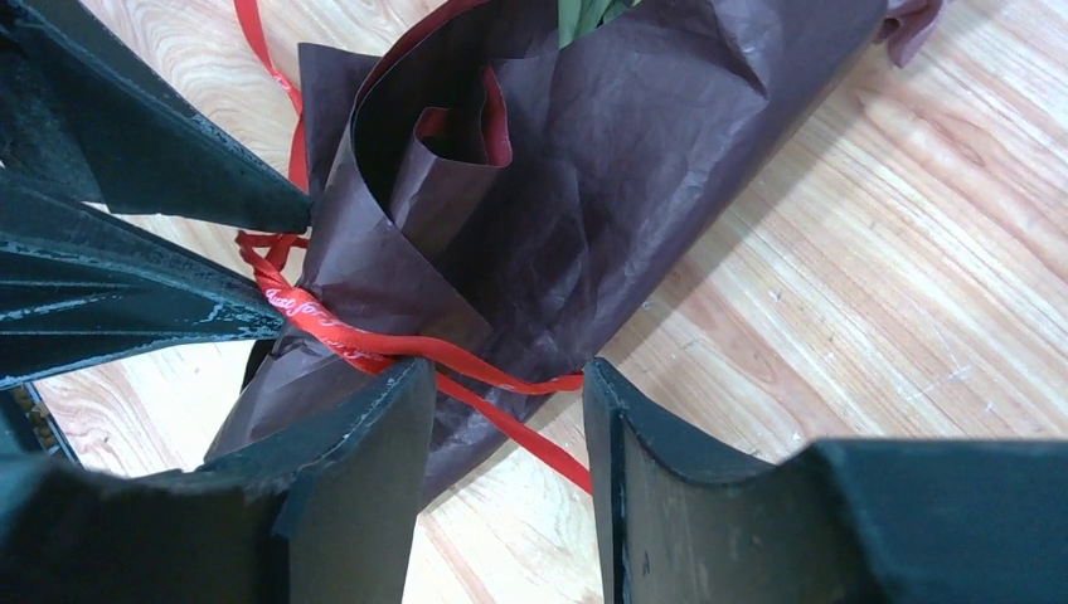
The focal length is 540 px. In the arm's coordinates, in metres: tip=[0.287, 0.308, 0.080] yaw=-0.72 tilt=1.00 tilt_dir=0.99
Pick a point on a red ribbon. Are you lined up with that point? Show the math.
Red ribbon: at (372, 351)
Where the gripper would land if lowered straight down: (534, 362)
Offset right in the image ≈ -0.027 m
Offset up in the image ≈ 0.004 m
Image right, in the arm's axes = (cos(yaw), sin(yaw)) = (cos(-0.72), sin(-0.72)) = (0.752, -0.659)
Image up, in the arm's axes = (-sin(yaw), cos(yaw)) = (0.659, 0.752)
Move = offset right × image right + offset up × image up = -0.027 × (0.752, -0.659) + 0.004 × (0.659, 0.752) = (-0.018, 0.021) m
New position = tip + move = (0.287, 0.308) + (-0.018, 0.021) = (0.269, 0.329) m
Distance to move = √((-0.018)² + 0.021²) = 0.028 m
Lined up (within 0.02 m)? 0.028 ≥ 0.02, so no
